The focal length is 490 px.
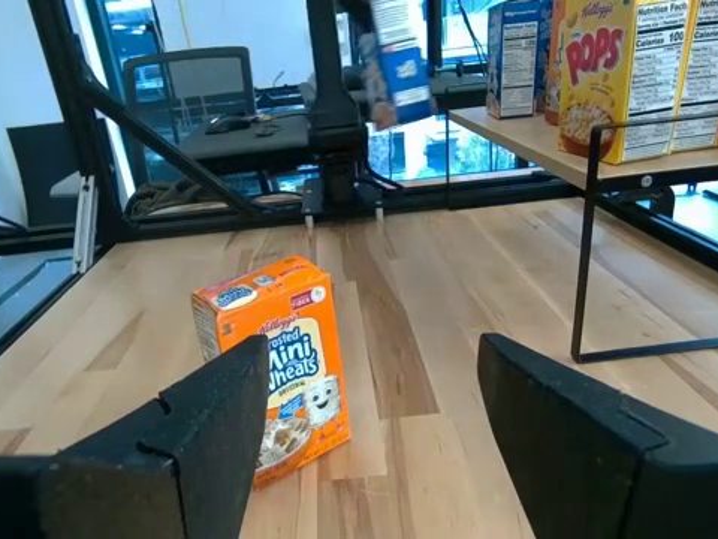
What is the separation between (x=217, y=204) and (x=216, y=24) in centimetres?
255.9

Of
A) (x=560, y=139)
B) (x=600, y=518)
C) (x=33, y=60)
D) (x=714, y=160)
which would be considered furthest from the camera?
(x=33, y=60)

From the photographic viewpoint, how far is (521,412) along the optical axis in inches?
3.41

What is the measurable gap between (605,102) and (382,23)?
0.727 ft

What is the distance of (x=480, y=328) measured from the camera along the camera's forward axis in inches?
17.59

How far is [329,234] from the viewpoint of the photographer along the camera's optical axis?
70.3cm

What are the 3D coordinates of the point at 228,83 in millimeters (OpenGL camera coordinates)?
(-489, 696, -1788)

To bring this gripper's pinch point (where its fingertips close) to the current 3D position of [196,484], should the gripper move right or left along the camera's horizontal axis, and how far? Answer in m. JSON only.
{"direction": "left", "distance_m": 0.027}

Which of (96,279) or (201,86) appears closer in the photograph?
(96,279)

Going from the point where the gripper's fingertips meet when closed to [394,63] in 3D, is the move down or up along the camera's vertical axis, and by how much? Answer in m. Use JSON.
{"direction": "up", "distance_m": 0.218}

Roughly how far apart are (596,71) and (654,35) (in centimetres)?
4.0

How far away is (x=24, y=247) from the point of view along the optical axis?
74.4 centimetres

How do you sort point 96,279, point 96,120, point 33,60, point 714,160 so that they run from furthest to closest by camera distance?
1. point 33,60
2. point 96,120
3. point 96,279
4. point 714,160

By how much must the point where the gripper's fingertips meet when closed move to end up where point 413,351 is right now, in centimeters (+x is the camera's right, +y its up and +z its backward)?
(4.2, -5.1, -31.2)

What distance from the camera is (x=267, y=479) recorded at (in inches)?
11.63

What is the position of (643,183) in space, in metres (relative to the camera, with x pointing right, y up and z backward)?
(0.191, 0.058, -0.334)

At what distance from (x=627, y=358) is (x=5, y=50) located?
3.766 m

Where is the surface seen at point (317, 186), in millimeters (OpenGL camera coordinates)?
(-71, 142, -833)

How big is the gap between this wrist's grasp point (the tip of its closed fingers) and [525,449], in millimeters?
36

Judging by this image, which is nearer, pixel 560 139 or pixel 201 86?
pixel 560 139

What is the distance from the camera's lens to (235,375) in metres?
0.083

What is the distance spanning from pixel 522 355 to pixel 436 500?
0.734 ft

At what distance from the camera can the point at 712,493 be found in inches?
1.94

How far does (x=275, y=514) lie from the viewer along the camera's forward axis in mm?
280

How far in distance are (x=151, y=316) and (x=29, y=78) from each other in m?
3.336

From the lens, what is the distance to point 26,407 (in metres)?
0.383
